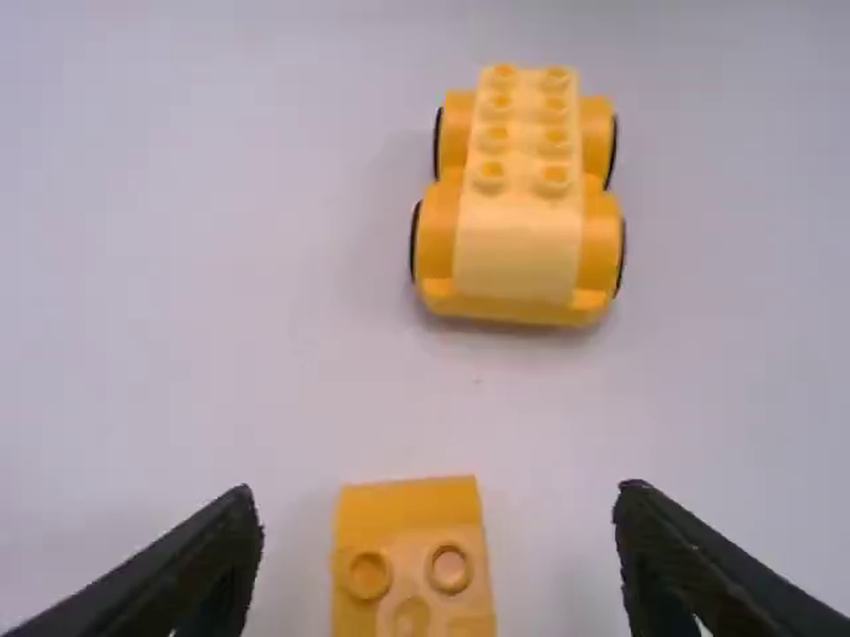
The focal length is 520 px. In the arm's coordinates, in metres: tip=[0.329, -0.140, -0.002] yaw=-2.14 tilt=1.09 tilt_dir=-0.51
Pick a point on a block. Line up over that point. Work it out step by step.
Block: at (413, 572)
Spot straight below the gripper: (447, 533)
Offset right in the picture ≈ -0.007 m
Offset up in the picture ≈ -0.008 m
Picture right, in the arm's axes = (cos(yaw), sin(yaw)) = (cos(-2.14), sin(-2.14)) = (-0.539, -0.842)
Picture up, in the arm's axes = (-sin(yaw), cos(yaw)) = (0.842, -0.539)
Move = offset right * picture right + offset up * picture up = -0.007 * (-0.539, -0.842) + (-0.008) * (0.842, -0.539) = (-0.003, 0.010) m
Goal = tip + move = (0.329, -0.140) + (-0.003, 0.010) = (0.326, -0.130) m
Distance to move = sqrt((-0.003)^2 + 0.010^2) = 0.010 m
Lined up to begin with (within 0.02 m)? 0.010 < 0.02, so yes
